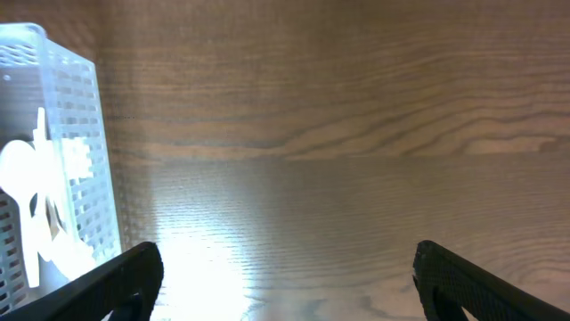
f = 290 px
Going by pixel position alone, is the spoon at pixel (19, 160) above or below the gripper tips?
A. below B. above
B.

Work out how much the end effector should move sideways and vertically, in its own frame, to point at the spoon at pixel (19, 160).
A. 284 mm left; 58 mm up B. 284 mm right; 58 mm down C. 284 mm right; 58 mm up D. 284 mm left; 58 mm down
D.

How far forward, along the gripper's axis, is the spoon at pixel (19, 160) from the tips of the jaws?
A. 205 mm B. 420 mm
A.

